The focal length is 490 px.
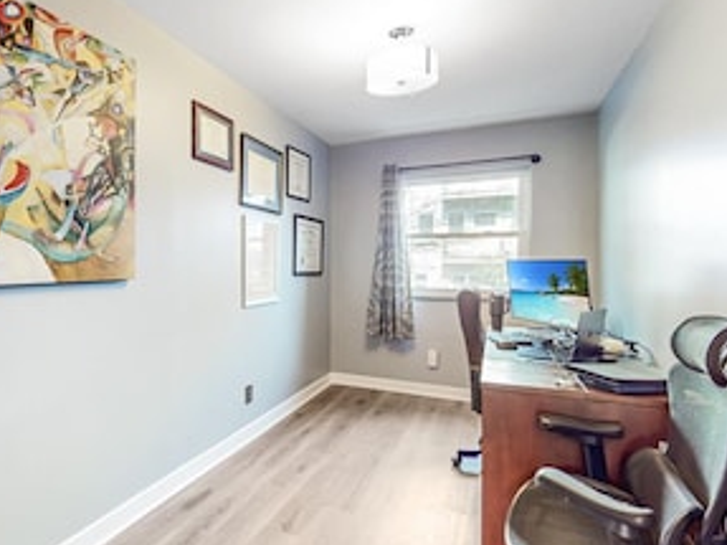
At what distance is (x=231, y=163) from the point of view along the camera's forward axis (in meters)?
2.83

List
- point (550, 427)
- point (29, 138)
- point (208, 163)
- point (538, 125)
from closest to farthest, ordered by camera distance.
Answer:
point (29, 138)
point (550, 427)
point (208, 163)
point (538, 125)

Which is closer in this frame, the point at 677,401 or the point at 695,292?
the point at 677,401

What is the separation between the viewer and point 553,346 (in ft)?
8.55

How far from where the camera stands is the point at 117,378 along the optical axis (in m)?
1.96

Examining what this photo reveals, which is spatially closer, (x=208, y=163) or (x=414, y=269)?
(x=208, y=163)

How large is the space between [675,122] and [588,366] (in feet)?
3.58

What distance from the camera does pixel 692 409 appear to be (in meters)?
1.53

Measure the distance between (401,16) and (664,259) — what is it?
161cm

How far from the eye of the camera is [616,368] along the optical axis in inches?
81.5

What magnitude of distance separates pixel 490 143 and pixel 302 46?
2.14m

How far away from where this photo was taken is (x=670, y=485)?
150 cm

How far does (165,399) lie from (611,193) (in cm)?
308

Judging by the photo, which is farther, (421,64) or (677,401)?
(421,64)

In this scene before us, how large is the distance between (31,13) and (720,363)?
88.2 inches

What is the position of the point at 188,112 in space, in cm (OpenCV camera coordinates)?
(-96, -85, 242)

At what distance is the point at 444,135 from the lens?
428 centimetres

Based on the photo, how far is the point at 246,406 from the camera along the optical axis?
305 cm

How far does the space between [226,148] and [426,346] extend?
2488 millimetres

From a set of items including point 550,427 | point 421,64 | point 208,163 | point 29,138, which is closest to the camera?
point 29,138

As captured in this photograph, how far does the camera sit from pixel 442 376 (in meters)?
4.37

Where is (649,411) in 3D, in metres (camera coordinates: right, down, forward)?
(0.91, 0.46, 1.83)

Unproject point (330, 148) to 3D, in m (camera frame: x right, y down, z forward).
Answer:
(-0.39, -1.17, 4.50)
